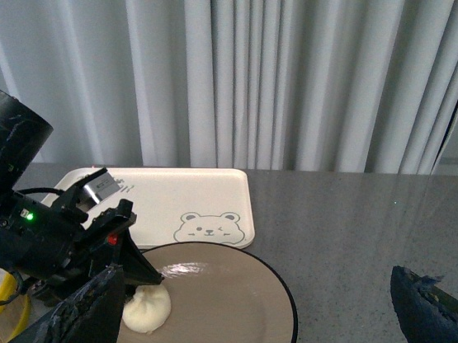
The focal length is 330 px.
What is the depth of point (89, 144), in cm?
74.9
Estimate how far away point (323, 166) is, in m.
0.757
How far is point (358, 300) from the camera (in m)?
0.407
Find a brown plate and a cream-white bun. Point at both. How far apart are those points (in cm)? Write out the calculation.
Brown plate: at (226, 340), depth ≈ 33.9 cm
Cream-white bun: at (147, 311), depth ≈ 33.5 cm
Gap in the image plane ≈ 8.7 cm
Depth gap = 33.9 - 33.5 = 0.4 cm
Total distance = √(gap in the image plane² + depth gap²) = √(8.7² + 0.4²) = 8.7 cm
